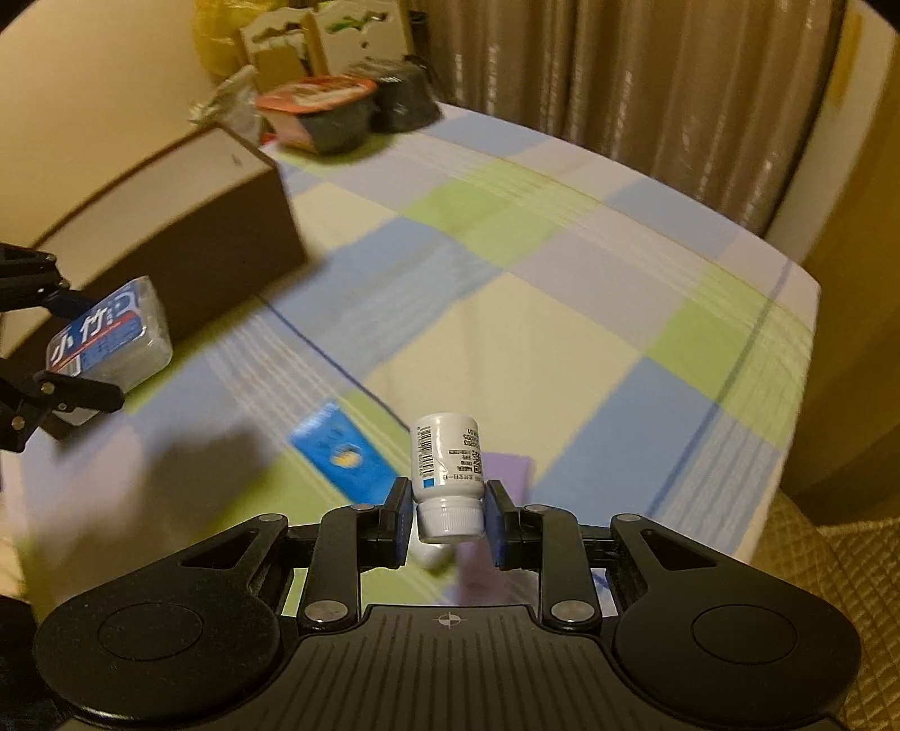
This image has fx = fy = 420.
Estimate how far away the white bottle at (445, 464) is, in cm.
15.1
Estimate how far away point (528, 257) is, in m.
0.384
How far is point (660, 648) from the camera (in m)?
0.041
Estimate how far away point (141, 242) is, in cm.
26.1
